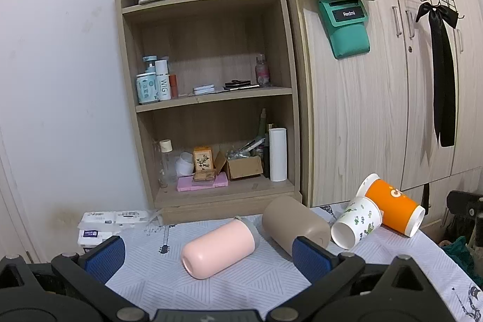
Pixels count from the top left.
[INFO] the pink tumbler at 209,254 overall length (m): 0.126
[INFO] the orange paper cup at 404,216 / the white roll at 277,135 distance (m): 0.525
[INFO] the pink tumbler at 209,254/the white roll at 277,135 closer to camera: pink tumbler
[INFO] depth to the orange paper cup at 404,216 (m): 0.372
